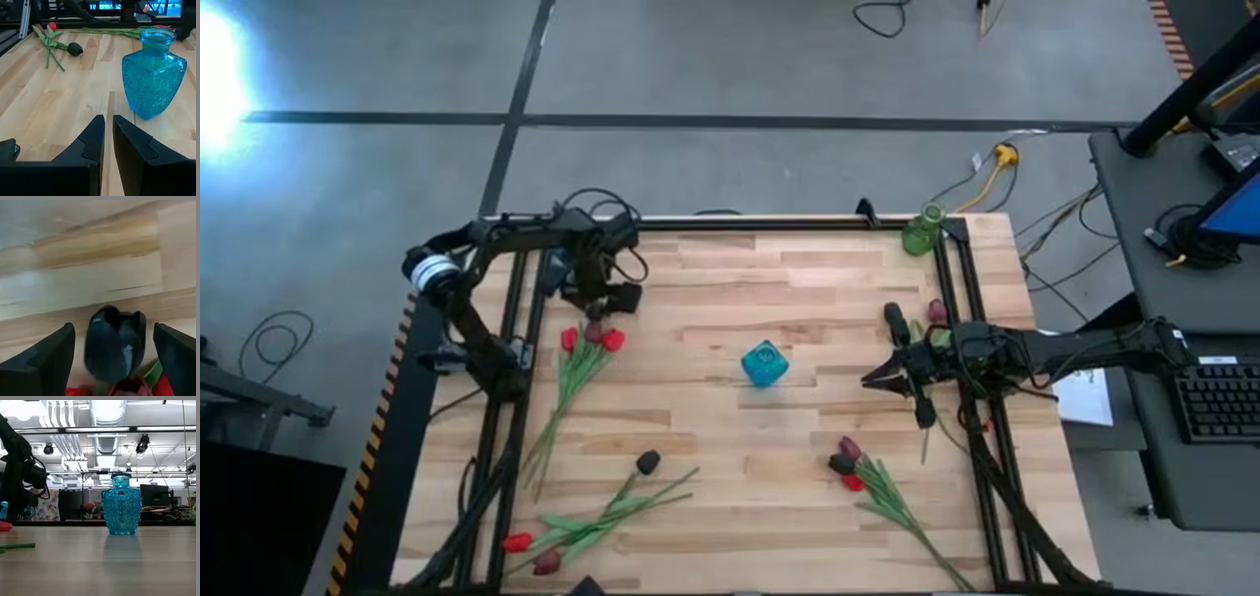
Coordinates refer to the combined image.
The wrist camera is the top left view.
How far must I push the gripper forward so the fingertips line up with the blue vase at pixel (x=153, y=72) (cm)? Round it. Still 12 cm.
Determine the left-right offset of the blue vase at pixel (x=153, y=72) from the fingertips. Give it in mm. My estimate is 62 mm to the right.
